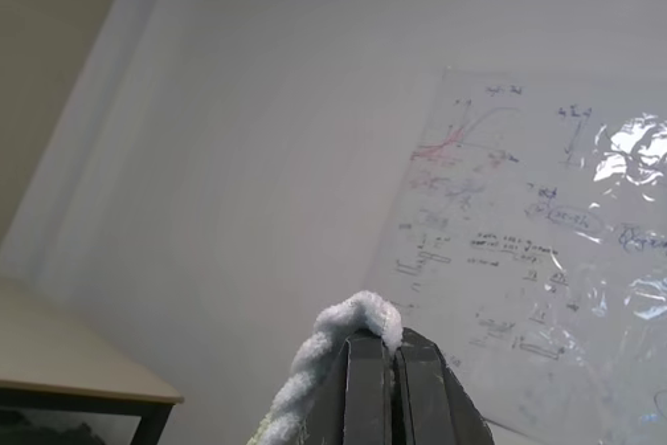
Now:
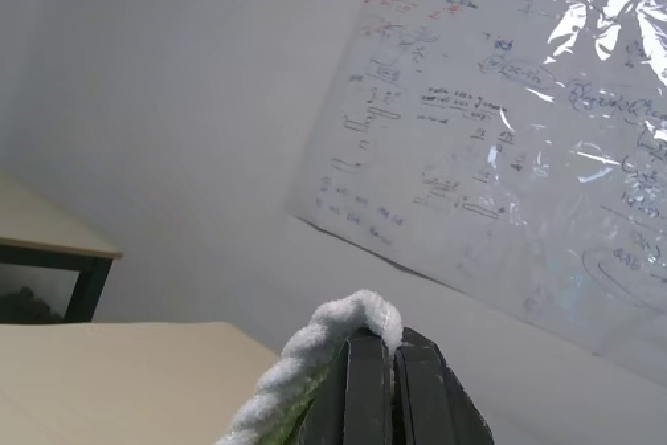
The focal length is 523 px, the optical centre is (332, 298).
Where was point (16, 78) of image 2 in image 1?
[95, 231]
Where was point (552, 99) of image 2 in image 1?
[602, 242]
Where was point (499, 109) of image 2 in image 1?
[550, 251]
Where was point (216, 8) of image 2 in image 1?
[275, 168]
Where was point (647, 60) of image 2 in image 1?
out of view
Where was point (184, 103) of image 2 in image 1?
[244, 251]
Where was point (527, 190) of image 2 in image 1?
[586, 330]
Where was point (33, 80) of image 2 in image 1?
[110, 232]
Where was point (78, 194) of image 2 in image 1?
[142, 334]
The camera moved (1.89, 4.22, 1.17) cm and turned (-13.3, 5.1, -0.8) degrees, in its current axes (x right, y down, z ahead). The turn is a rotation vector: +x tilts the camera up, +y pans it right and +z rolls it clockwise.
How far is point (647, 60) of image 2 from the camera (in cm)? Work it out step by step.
In image 1: out of view, so can't triangulate
Estimated depth ≈ 90.8 cm
